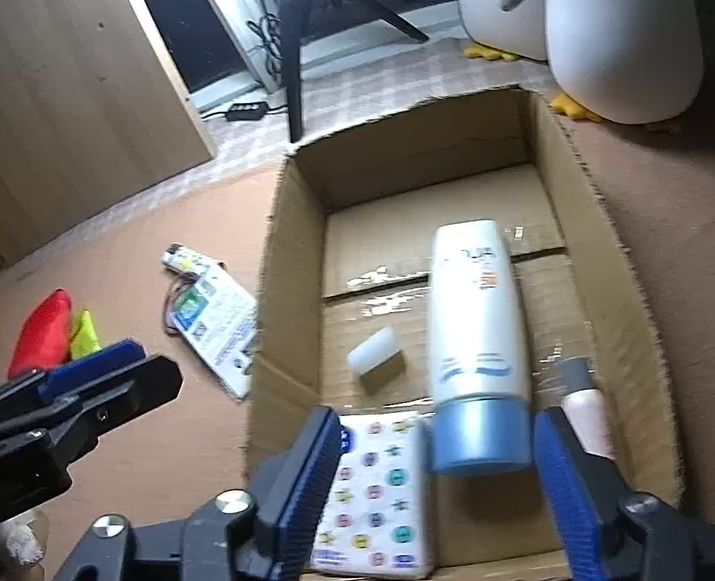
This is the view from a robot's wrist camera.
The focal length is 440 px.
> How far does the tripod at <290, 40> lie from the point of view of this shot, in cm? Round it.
37
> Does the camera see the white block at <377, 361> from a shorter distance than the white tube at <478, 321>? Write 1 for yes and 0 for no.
0
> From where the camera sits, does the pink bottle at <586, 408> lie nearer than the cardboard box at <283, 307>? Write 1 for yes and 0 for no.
1
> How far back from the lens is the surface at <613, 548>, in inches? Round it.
2
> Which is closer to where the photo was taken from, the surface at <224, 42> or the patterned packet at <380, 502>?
patterned packet at <380, 502>
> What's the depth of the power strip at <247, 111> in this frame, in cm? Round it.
49
